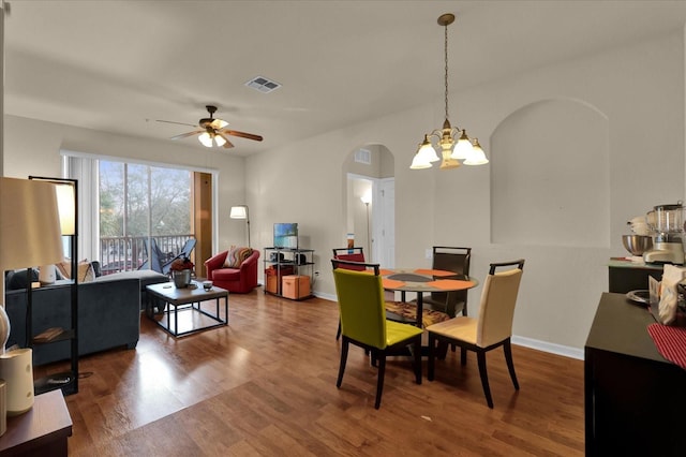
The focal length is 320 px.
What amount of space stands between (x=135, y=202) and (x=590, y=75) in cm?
805

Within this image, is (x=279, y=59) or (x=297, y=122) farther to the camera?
(x=297, y=122)

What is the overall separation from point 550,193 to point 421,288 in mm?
1928

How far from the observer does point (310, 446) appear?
1820 mm

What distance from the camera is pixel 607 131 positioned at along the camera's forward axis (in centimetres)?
295

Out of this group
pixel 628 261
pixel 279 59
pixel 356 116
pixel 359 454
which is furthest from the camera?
pixel 356 116

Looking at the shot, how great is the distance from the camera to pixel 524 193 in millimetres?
3426

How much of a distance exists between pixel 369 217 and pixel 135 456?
6077mm

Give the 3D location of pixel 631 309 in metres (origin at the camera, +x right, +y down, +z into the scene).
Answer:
(1.19, 0.33, 1.32)

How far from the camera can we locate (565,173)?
317cm

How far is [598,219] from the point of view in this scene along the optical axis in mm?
2998

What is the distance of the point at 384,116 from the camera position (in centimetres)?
452

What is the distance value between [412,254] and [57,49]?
4141 millimetres

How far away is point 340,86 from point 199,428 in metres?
3.36

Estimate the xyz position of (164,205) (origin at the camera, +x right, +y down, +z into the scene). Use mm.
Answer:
(-4108, -530, 7410)

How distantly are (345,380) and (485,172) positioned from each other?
2.59m

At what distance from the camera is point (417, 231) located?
13.6 feet

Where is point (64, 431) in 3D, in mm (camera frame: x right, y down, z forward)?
(-850, 620, 983)

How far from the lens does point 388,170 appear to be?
7.02 metres

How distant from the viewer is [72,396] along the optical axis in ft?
7.66

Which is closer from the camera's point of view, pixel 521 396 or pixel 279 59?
pixel 521 396

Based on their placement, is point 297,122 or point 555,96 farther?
point 297,122

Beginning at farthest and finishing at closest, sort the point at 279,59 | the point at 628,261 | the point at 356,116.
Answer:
1. the point at 356,116
2. the point at 279,59
3. the point at 628,261
